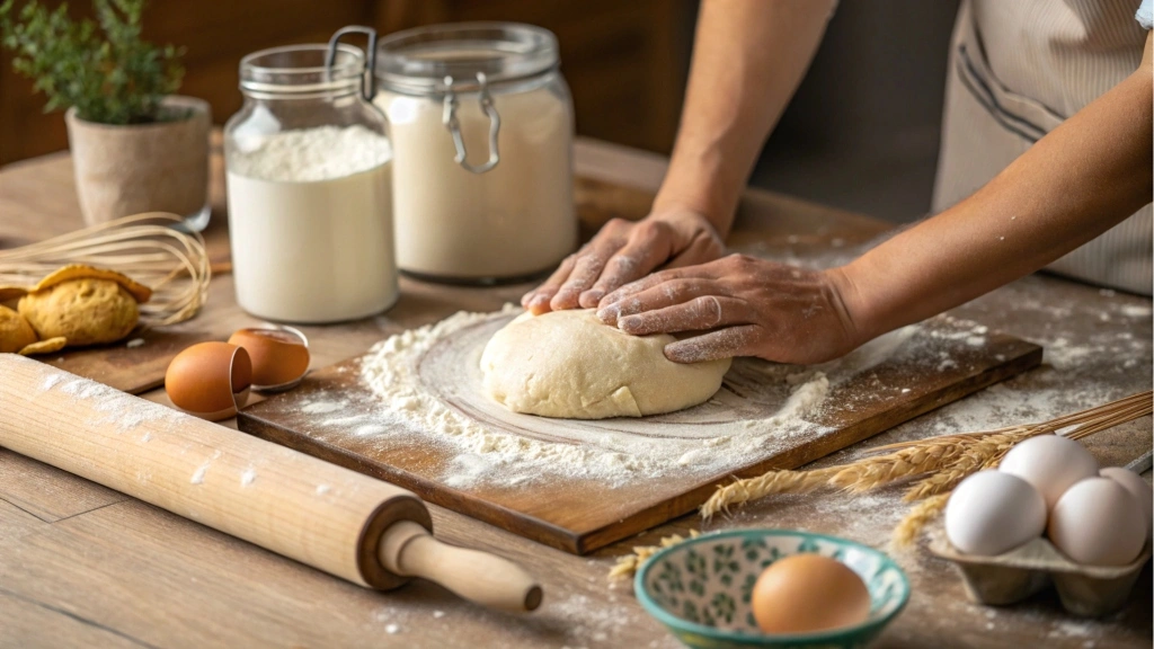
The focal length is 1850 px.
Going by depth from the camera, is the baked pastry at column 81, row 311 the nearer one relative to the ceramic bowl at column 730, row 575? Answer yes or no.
No.

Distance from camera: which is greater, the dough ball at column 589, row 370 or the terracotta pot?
terracotta pot

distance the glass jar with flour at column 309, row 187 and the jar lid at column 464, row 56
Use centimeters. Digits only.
20.3

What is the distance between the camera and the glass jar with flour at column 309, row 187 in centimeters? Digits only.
125.1

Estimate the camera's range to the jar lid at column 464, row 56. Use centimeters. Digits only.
139.3

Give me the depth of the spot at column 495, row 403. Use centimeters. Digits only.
115.2

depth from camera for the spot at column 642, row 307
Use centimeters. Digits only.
116.6

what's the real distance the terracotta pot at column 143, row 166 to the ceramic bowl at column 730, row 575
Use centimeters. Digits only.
70.1

